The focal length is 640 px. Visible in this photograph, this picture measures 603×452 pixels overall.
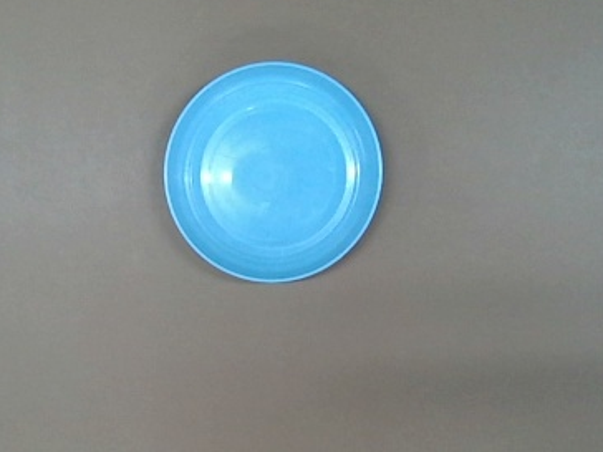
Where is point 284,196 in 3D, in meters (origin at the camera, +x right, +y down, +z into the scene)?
(-0.018, -0.027, 0.618)

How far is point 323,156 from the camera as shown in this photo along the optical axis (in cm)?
61.9

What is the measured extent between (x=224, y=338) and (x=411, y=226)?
211mm

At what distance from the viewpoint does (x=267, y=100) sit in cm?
61.3

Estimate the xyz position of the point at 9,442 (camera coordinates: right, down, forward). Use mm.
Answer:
(-300, 222, 611)

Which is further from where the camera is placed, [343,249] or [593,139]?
[593,139]

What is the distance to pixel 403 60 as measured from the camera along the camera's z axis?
0.63 metres

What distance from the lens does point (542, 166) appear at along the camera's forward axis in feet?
2.10

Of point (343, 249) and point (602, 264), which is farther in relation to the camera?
point (602, 264)

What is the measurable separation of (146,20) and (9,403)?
40.1 centimetres

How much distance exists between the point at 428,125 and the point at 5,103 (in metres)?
0.40

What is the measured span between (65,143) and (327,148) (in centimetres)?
25.1

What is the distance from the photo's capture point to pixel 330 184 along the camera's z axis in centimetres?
61.9

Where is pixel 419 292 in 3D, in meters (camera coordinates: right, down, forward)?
(0.113, 0.065, 0.633)

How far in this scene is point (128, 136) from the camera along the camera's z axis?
2.022ft

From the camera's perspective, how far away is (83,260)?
614mm

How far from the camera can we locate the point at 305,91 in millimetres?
611

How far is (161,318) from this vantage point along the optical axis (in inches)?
24.37

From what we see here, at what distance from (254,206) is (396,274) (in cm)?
15.2

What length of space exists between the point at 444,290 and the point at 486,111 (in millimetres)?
171
